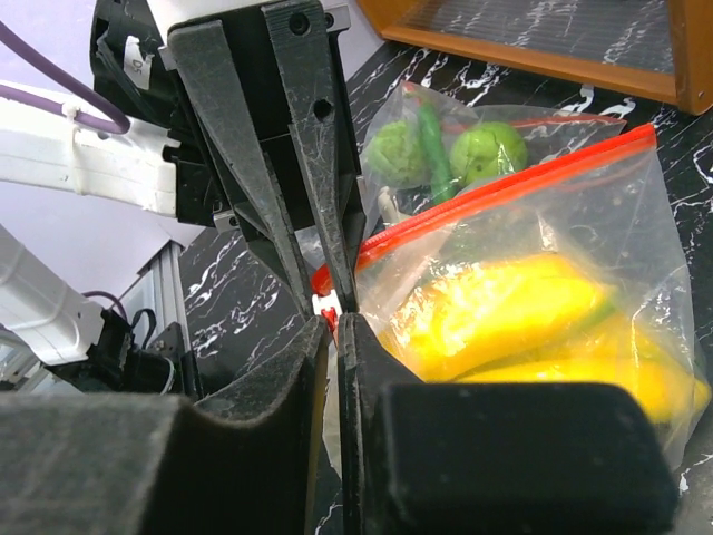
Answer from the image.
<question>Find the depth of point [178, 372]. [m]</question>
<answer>~0.566 m.</answer>
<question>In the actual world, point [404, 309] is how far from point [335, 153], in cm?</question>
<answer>~8.7 cm.</answer>
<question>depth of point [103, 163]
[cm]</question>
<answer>~28.8 cm.</answer>
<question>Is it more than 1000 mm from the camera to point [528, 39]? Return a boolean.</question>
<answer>False</answer>
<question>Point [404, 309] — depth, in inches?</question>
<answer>~8.6 in.</answer>
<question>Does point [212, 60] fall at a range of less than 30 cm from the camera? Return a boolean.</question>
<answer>True</answer>
